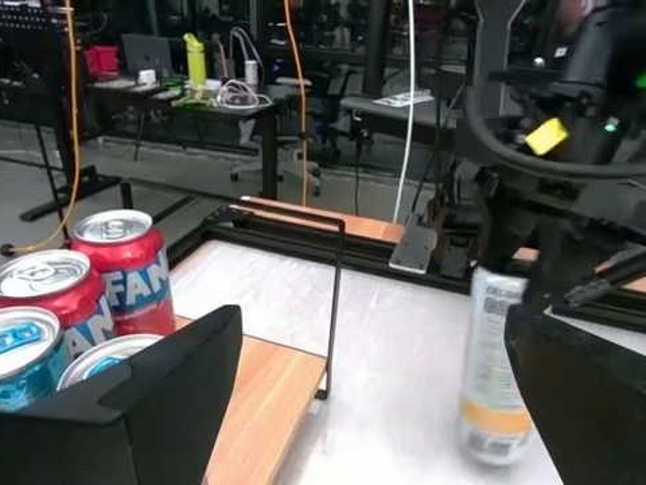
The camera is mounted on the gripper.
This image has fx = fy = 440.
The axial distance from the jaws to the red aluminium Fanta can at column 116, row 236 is 19 centimetres.
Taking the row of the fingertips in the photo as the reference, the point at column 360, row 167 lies above it.
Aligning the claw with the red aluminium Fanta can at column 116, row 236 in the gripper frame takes 16 centimetres to the left and 4 centimetres down.
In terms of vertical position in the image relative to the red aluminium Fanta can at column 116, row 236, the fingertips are further down.
